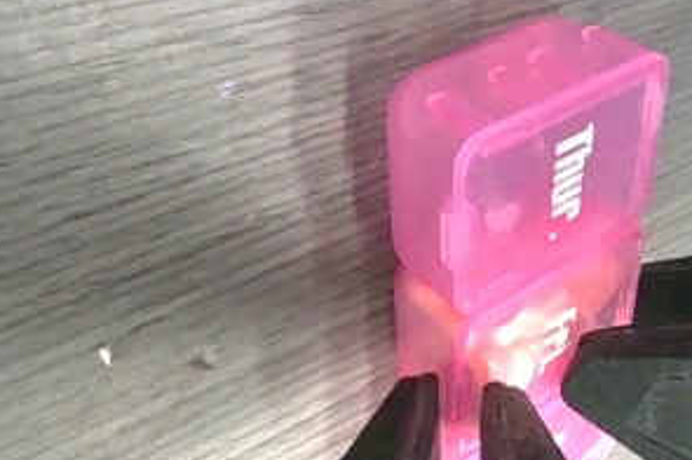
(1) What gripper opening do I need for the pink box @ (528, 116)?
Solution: 41mm
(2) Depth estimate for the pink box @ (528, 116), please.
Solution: 122mm
